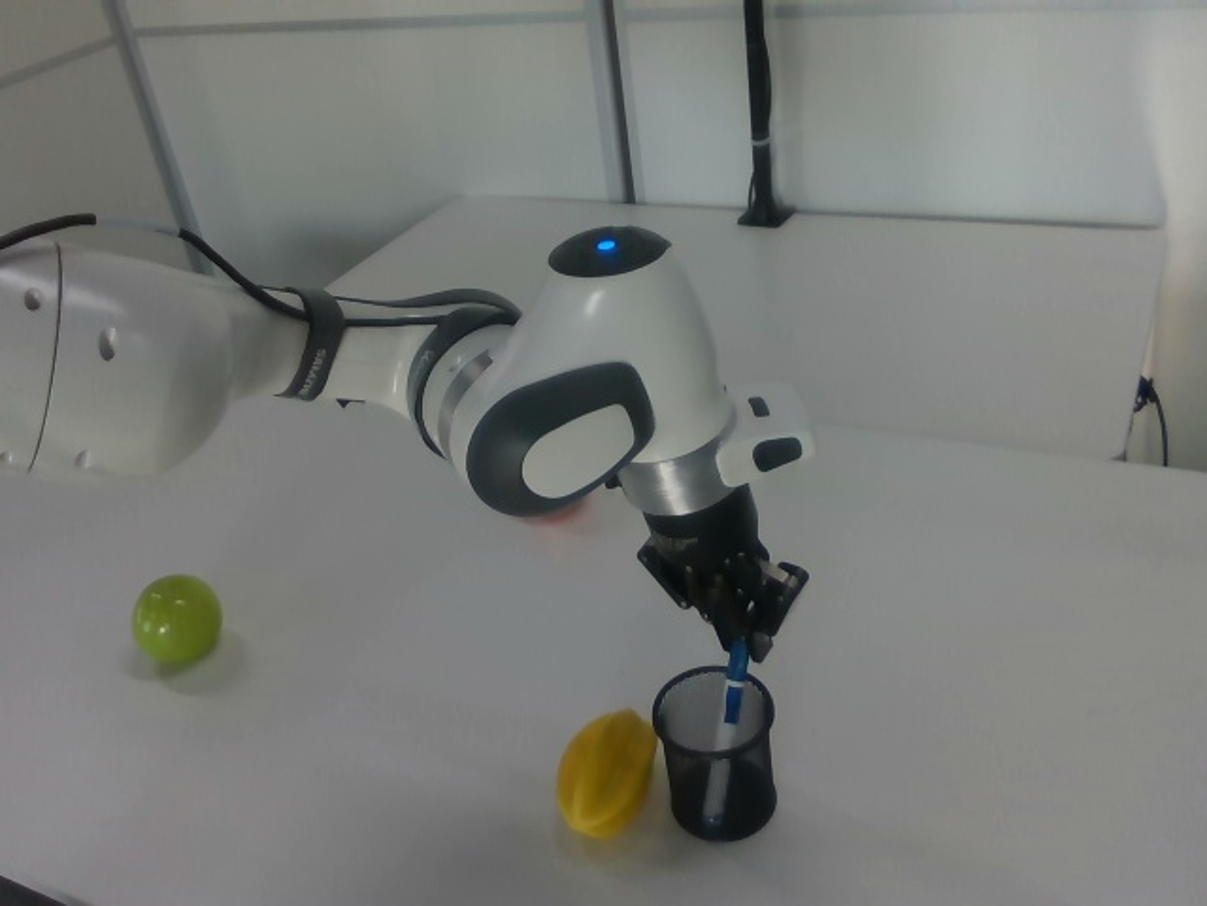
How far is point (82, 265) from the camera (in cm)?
51.0
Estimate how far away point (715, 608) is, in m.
0.848
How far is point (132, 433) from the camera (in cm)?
51.5
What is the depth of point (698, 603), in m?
0.842
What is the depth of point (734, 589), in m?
0.797
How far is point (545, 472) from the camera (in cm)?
63.8
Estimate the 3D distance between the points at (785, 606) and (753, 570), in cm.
3.3
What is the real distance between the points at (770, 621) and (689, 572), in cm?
6.6
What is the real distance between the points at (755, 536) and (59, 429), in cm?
44.2
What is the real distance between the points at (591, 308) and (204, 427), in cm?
21.3
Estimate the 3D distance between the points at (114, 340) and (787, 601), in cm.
45.7
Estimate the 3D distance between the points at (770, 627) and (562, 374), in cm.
27.7
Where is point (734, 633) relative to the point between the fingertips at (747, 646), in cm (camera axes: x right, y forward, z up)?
-1.0, 0.4, 0.9
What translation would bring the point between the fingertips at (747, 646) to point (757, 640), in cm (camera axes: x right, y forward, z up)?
0.3, -2.8, 0.9
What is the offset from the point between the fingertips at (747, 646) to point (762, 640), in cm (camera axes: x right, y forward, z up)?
0.7, -3.3, 1.0
